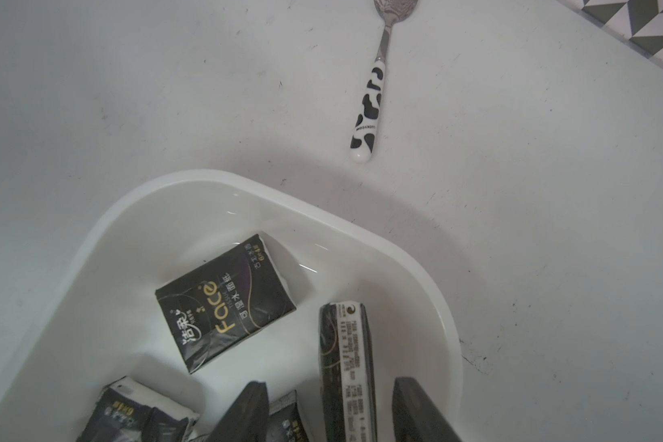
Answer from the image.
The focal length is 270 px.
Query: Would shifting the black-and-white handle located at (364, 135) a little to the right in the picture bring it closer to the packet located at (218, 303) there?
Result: no
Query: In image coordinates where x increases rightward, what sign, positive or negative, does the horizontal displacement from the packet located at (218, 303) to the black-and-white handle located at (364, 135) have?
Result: positive
